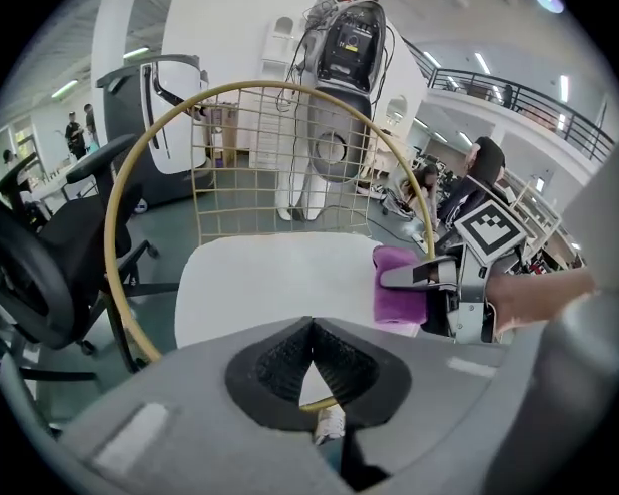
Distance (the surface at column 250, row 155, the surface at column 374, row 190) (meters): 1.462
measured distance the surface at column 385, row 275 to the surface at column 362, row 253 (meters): 0.121
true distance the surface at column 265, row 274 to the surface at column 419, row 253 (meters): 1.427
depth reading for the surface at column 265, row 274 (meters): 0.245
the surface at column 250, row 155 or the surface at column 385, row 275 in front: surface at column 385, row 275
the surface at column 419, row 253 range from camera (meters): 1.197
